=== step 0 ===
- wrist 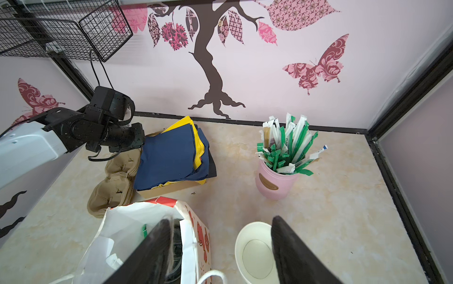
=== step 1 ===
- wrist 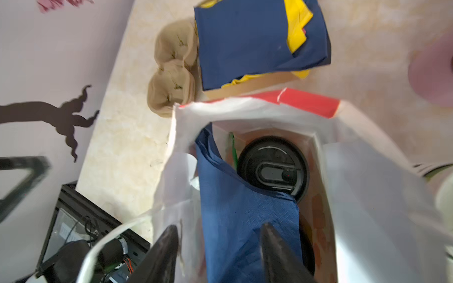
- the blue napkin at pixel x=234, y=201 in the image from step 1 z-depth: 15.7 centimeters
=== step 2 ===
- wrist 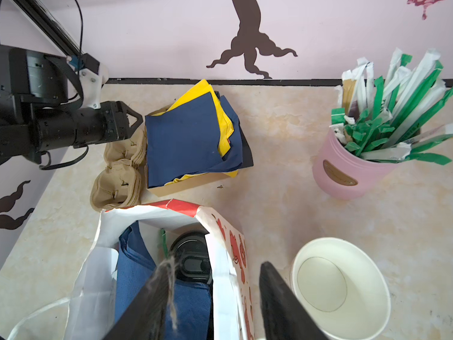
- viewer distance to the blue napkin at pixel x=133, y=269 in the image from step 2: 20.8 centimeters
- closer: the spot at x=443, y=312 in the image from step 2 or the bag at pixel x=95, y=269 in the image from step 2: the bag at pixel x=95, y=269 in the image from step 2
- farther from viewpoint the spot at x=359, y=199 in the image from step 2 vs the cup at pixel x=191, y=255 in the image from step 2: the spot at x=359, y=199 in the image from step 2
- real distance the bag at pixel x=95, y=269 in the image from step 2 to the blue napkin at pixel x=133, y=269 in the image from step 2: 3.7 centimeters
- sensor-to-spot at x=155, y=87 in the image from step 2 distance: 64.2 centimeters
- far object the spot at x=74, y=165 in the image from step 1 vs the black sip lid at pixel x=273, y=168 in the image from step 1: the spot at x=74, y=165 in the image from step 1
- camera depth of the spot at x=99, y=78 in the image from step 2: 34.4 centimeters
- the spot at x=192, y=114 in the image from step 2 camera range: 50.3 centimeters
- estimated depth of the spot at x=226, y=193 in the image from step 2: 46.3 centimeters
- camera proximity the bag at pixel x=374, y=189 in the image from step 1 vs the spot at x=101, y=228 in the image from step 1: the bag at pixel x=374, y=189 in the image from step 1
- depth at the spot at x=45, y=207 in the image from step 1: 51.8 centimeters
